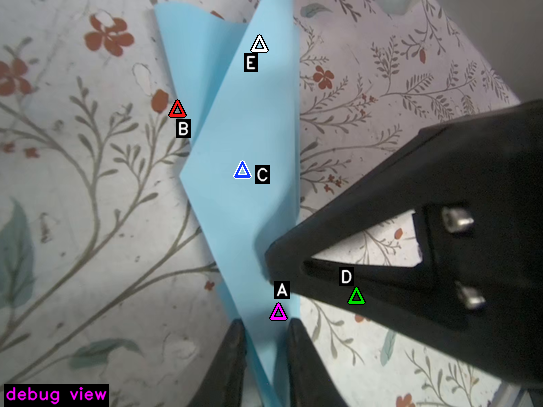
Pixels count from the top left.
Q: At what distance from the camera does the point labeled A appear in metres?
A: 0.102
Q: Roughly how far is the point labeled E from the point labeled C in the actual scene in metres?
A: 0.062
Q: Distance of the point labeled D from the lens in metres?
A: 0.081
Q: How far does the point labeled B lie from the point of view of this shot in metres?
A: 0.097
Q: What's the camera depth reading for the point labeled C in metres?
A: 0.102
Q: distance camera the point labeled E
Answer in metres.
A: 0.113
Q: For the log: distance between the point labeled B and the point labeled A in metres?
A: 0.094
